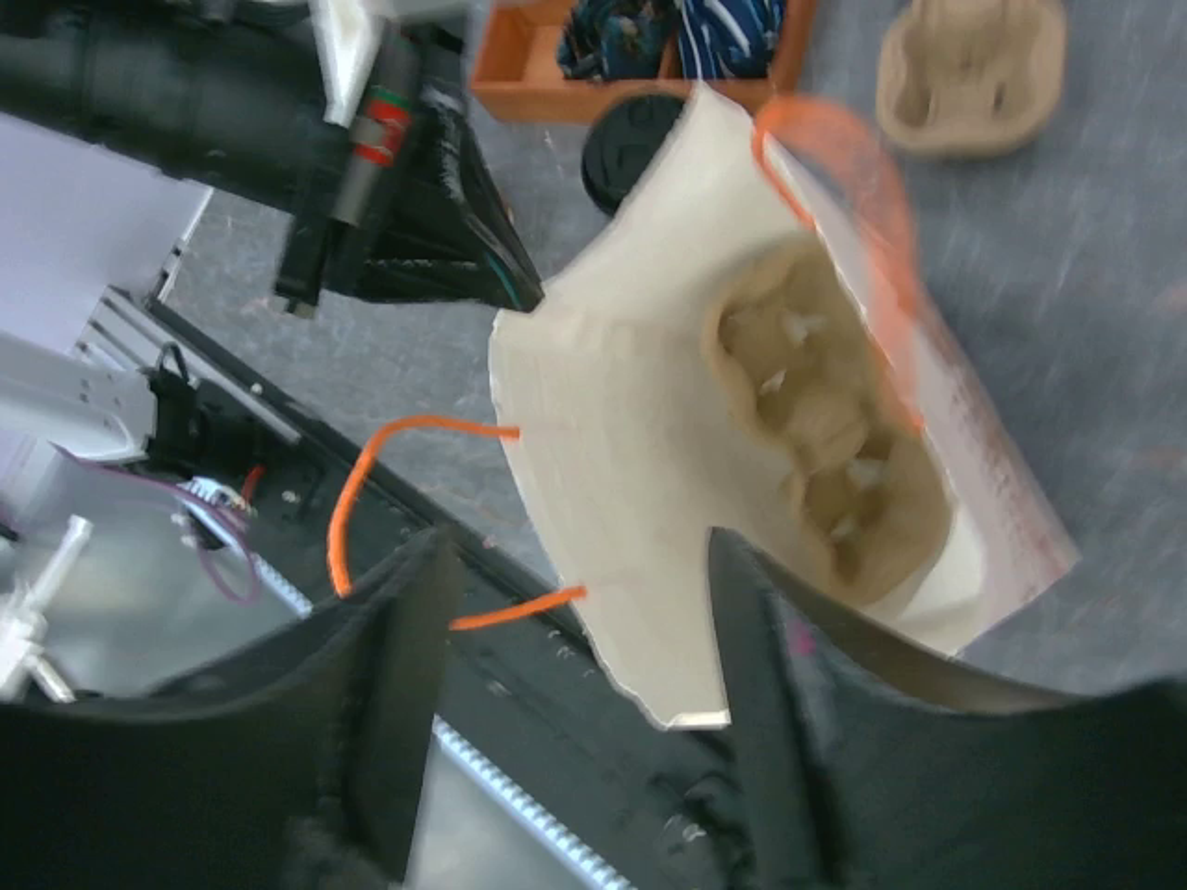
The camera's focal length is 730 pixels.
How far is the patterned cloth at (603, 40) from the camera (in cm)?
57.0
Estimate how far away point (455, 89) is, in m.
0.21
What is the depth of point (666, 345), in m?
0.38
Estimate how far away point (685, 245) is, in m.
0.32
